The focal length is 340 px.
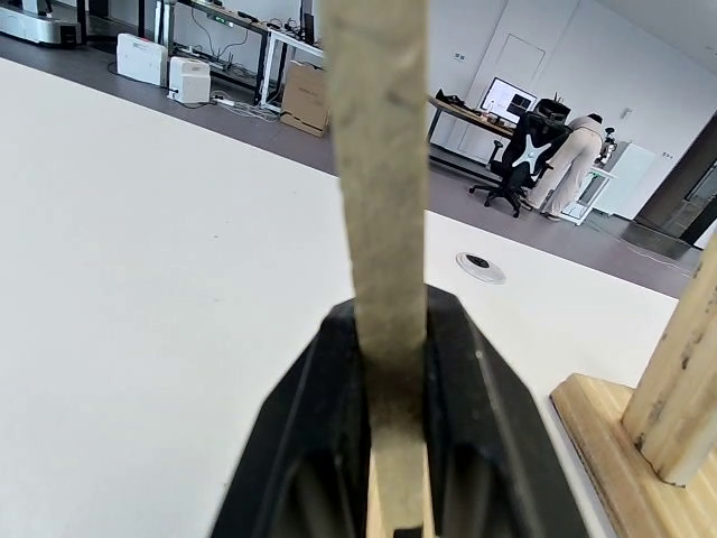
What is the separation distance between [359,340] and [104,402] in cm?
16.0

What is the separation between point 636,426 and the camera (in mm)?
210

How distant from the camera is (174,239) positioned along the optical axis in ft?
0.890

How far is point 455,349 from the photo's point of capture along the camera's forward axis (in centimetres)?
6.3

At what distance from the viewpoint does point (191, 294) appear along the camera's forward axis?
23.2cm

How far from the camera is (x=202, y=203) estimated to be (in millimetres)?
326

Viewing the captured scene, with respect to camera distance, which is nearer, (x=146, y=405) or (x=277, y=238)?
(x=146, y=405)

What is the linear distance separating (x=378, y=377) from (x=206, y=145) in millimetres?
463

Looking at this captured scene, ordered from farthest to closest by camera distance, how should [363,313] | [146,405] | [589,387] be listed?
1. [589,387]
2. [146,405]
3. [363,313]

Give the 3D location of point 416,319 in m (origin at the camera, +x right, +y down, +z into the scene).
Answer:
(0.008, 0.006, 0.062)

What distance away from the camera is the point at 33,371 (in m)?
0.156

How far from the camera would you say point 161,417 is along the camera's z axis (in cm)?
16.1

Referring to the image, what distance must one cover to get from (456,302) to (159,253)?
25.1 cm

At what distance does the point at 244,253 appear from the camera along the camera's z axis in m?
0.287

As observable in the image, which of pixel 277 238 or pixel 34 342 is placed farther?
pixel 277 238

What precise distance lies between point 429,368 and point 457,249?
1.302ft

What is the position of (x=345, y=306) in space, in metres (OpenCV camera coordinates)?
(-0.006, 0.005, 0.079)

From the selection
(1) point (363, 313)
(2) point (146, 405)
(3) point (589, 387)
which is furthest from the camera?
(3) point (589, 387)

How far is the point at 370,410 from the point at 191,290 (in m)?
0.206

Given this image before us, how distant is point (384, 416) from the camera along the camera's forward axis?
2.88 inches

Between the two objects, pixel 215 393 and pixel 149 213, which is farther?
pixel 149 213

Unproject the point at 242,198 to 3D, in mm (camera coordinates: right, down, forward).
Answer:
(-137, -92, 357)

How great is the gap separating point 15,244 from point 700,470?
1.472 feet
